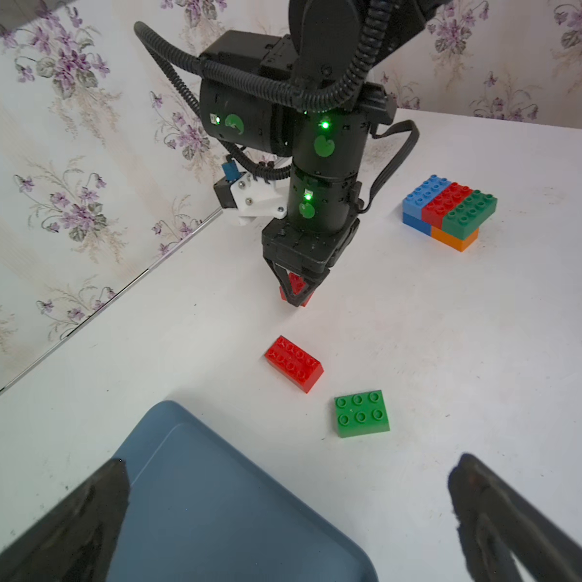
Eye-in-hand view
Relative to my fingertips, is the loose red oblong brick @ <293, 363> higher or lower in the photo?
Higher.
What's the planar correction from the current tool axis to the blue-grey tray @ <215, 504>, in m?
0.075 m to the left, 0.232 m down.
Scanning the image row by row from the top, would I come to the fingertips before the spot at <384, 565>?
Yep.
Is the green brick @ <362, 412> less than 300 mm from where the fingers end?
Yep.
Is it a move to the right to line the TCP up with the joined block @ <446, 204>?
Yep.
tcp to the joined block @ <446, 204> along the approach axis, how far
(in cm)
35.8 cm.
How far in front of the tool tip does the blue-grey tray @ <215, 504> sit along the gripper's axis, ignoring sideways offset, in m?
0.132 m.
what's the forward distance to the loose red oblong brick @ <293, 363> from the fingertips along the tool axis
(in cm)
22.7 cm.
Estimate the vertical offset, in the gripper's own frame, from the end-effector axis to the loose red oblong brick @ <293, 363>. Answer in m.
0.149 m down.
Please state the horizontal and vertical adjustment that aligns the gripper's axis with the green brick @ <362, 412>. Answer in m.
0.067 m to the right, 0.154 m down.
